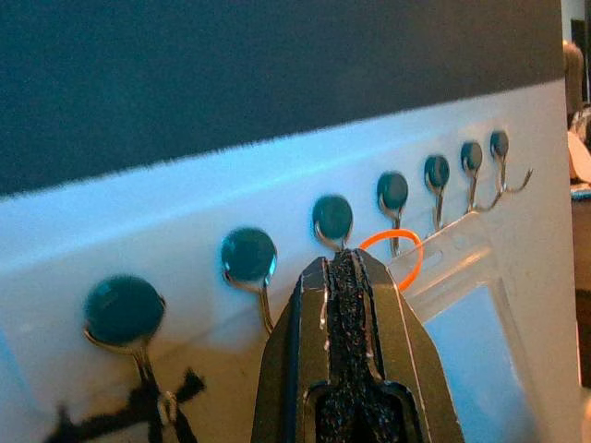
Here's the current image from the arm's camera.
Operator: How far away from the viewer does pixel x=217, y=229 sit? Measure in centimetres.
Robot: It's about 11.8 centimetres away.
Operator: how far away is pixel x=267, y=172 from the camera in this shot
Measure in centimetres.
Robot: Somewhere near 13.0 centimetres.
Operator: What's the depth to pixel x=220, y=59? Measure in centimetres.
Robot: 12.1 centimetres.
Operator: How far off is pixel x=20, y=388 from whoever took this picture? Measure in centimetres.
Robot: 8.8 centimetres from the camera.
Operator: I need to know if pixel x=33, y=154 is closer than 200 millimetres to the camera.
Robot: yes
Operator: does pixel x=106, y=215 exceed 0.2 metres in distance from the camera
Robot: no
